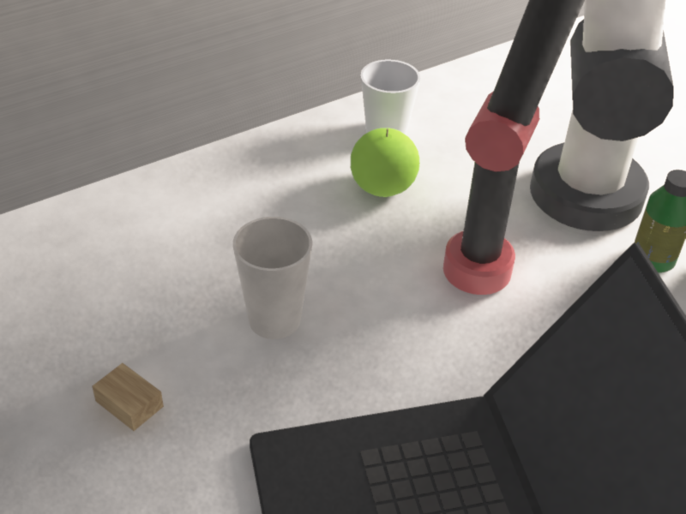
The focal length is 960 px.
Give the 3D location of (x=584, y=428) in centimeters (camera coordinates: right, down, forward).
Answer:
(20.2, 14.4, 80.0)

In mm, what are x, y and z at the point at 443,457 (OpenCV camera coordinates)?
(91, 180, 861)

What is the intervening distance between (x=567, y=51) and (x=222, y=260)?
0.65 m

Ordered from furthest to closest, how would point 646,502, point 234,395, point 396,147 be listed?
point 396,147 → point 234,395 → point 646,502

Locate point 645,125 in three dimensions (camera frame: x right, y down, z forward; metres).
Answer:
(0.319, -0.139, 1.009)

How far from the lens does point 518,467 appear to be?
0.85m

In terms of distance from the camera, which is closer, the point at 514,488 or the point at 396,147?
the point at 514,488

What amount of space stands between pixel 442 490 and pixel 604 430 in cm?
15.2

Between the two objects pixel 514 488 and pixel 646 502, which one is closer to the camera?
pixel 646 502

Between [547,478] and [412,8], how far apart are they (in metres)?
0.92

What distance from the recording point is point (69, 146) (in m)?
1.32

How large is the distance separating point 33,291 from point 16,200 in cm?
35.9

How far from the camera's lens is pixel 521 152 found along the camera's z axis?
0.89 meters

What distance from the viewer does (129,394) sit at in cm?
88.7

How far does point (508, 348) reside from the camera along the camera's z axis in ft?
3.20

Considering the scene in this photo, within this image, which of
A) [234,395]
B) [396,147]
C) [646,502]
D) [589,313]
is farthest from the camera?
[396,147]

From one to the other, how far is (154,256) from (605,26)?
1.753ft

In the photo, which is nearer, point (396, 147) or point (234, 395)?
point (234, 395)

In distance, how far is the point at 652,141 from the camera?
123.7 cm

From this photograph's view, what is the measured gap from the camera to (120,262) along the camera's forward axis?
3.431 feet

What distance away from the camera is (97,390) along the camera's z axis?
89.0 cm

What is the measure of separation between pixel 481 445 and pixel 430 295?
20.3cm

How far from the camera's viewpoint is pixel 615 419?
30.55 inches
